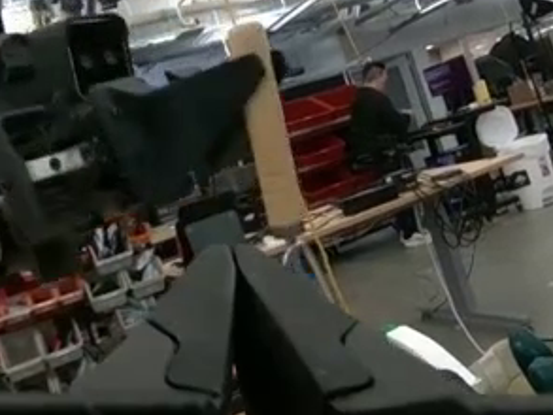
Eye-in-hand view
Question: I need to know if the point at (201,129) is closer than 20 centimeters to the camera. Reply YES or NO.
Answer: NO

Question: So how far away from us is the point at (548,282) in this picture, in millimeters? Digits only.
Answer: 3482

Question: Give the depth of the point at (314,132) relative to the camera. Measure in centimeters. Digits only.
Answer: 423.4

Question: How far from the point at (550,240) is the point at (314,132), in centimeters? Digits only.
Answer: 159.6

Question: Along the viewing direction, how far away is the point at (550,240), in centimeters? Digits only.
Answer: 413.2

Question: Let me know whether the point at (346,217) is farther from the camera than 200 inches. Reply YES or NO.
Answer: NO

